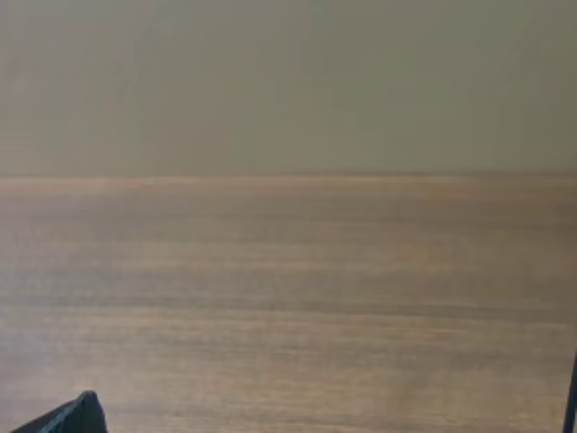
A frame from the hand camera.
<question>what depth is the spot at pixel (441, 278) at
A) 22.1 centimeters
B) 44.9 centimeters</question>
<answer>B) 44.9 centimeters</answer>
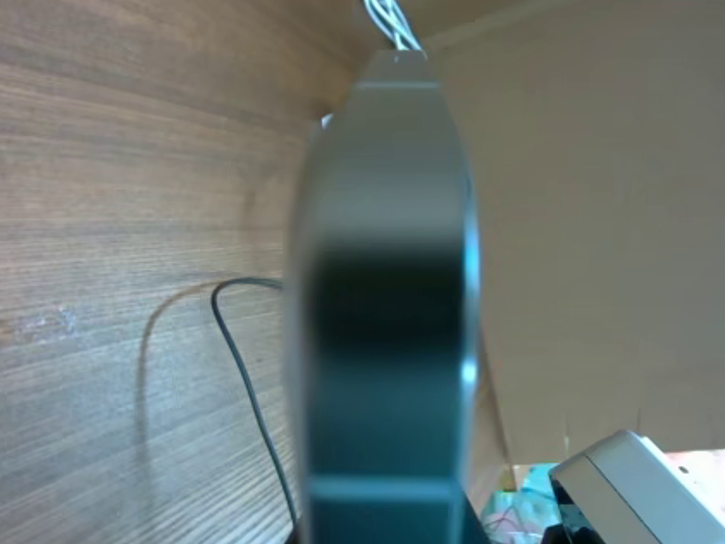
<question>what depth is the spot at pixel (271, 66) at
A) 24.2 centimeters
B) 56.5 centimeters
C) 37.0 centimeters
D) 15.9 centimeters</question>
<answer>B) 56.5 centimeters</answer>
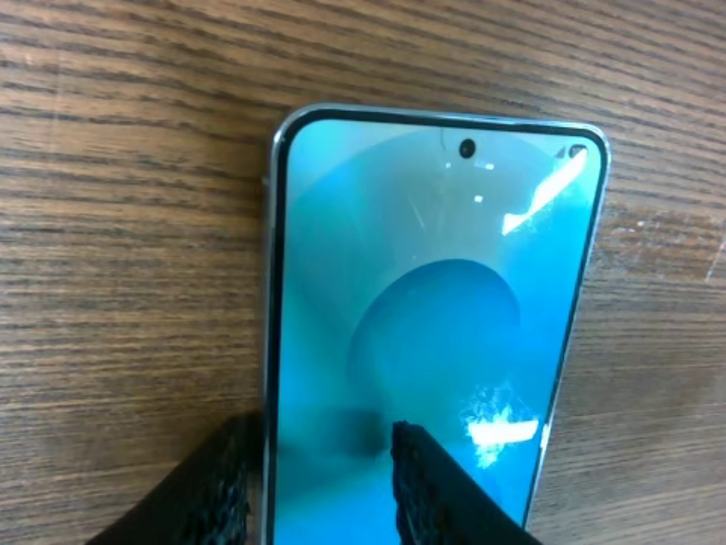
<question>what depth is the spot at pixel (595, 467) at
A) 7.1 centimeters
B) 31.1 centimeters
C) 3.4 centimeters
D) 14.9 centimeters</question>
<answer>D) 14.9 centimeters</answer>
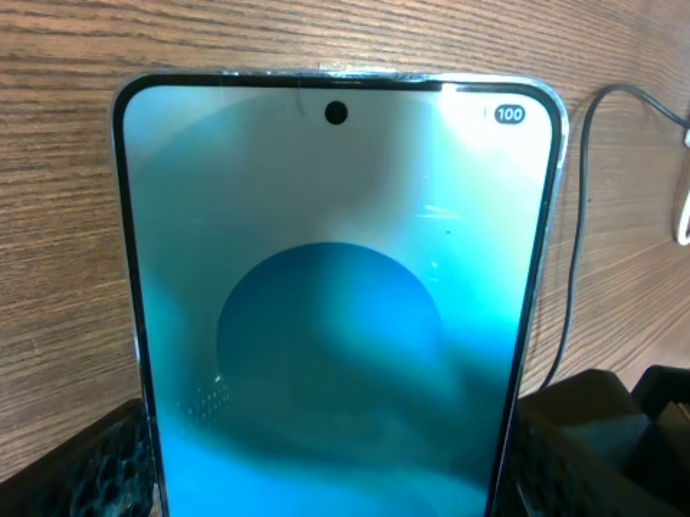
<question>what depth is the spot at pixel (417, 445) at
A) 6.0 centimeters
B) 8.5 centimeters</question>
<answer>B) 8.5 centimeters</answer>
